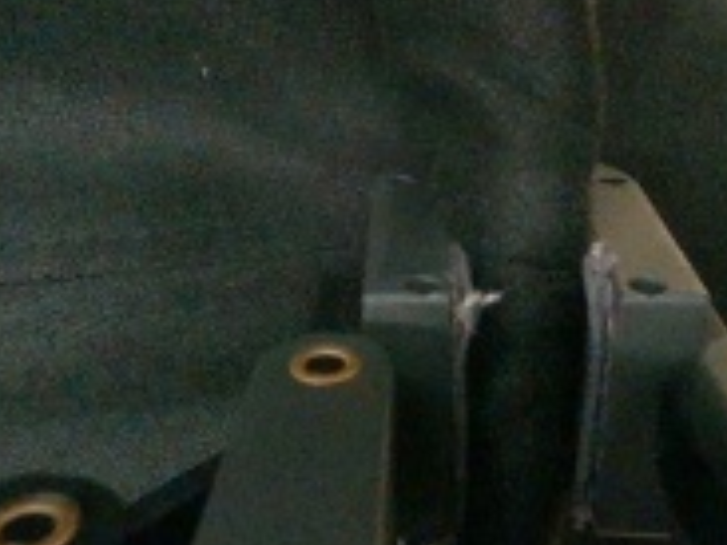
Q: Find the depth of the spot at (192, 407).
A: That's 13.0cm.
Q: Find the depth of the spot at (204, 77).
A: That's 12.1cm.
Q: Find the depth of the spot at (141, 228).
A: That's 13.0cm.
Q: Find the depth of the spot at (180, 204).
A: That's 12.9cm.
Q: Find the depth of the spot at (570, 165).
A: That's 8.6cm.
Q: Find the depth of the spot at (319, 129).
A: That's 12.1cm.
